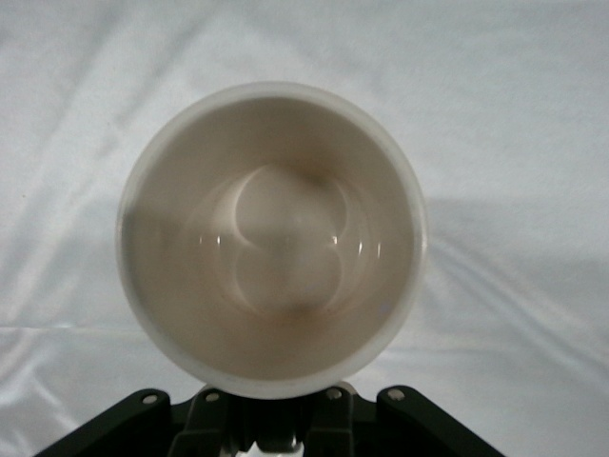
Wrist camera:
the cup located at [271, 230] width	12.7 cm
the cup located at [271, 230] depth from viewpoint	17.8 cm
